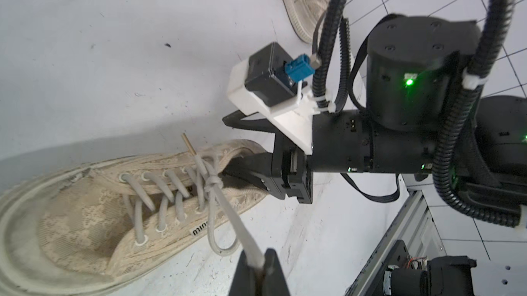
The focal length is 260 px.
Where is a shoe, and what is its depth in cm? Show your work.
Location: (86, 226)
Edge pixels: (105, 161), (137, 278)
Size in pixels = √((137 - 105)² + (278 - 161)²) = 121 px
Real size ≈ 9.2 cm
Distance = focal length × real size / size in pixels = 260 × 9.2 / 121 = 19.8 cm
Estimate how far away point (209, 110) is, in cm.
33.2
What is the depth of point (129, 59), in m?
0.282
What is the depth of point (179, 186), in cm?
20.4
